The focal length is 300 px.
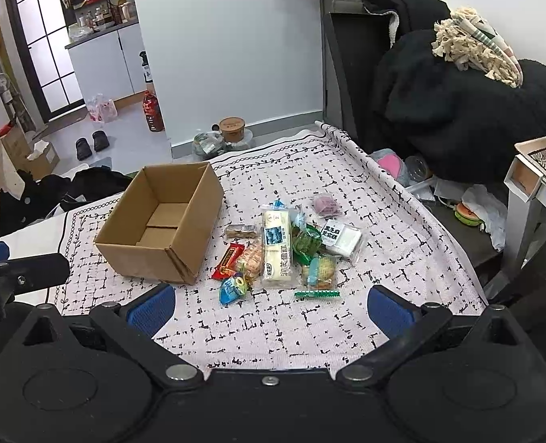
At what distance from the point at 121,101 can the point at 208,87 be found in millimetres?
1385

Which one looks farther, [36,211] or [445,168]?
[36,211]

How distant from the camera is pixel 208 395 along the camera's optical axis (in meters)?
0.05

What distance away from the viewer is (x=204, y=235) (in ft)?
1.58

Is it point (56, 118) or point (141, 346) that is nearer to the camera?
point (141, 346)

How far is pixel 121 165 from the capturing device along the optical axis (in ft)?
5.34

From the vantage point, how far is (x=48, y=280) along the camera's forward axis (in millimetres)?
132

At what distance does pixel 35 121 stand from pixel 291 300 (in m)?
3.41

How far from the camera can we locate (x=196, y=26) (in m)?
1.19

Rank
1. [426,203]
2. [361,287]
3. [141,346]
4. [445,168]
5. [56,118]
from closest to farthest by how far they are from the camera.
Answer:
1. [141,346]
2. [361,287]
3. [445,168]
4. [426,203]
5. [56,118]

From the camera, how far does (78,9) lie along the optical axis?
1.85 metres

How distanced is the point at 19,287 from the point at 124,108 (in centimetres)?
269.7

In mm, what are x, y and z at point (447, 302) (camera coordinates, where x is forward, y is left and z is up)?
(371, -252, -118)

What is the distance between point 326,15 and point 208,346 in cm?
64.2

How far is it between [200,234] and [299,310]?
19.5cm

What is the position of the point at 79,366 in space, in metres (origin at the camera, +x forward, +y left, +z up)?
(0.050, 0.042, -0.032)

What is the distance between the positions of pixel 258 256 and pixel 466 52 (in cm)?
53.5

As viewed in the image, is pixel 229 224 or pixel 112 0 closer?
pixel 229 224

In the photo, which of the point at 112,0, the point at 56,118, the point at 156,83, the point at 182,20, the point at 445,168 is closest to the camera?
the point at 445,168

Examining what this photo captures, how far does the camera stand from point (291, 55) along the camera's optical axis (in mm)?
1431

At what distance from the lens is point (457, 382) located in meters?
0.05

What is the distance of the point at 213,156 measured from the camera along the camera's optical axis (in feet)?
4.86

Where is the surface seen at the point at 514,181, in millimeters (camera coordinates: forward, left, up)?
(264, -281, 44)
